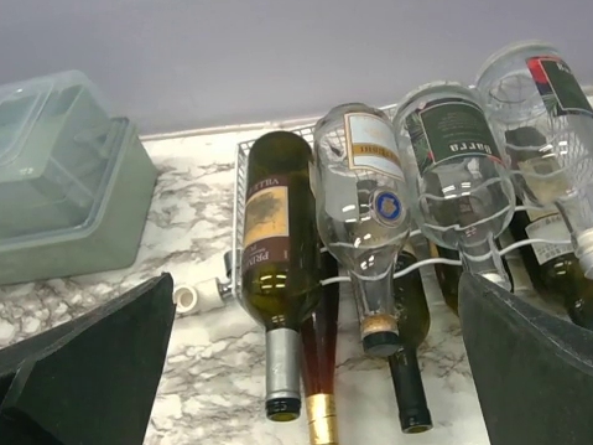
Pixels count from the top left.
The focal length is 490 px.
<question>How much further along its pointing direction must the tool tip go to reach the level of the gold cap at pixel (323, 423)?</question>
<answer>72 mm</answer>
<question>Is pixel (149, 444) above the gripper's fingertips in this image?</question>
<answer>no</answer>
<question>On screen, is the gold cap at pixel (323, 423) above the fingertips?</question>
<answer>no</answer>
